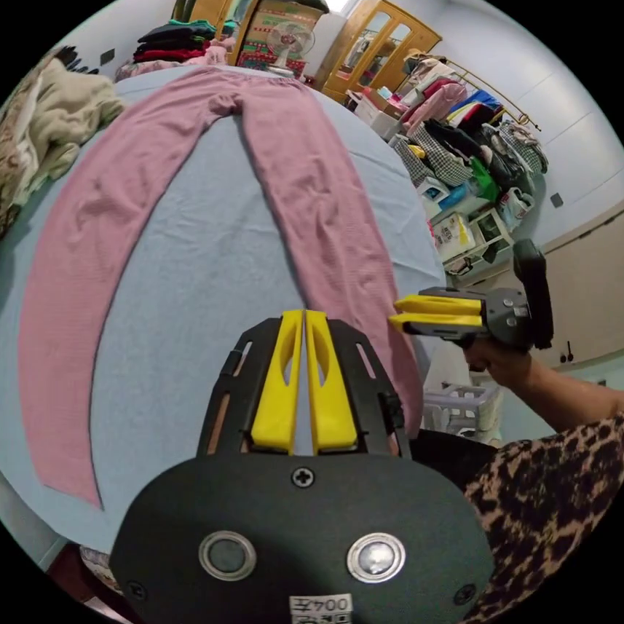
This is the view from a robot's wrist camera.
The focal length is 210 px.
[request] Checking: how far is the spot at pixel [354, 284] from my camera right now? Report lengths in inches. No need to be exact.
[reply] 11 in
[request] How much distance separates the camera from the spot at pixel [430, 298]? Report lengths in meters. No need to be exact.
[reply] 0.25 m
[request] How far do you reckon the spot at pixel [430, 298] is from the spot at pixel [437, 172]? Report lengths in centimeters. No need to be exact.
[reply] 141 cm
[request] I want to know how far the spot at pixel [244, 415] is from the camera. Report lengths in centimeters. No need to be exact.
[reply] 6 cm
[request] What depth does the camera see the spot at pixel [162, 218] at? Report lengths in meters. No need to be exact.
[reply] 0.20 m
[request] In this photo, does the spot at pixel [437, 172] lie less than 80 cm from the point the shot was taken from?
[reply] Nope
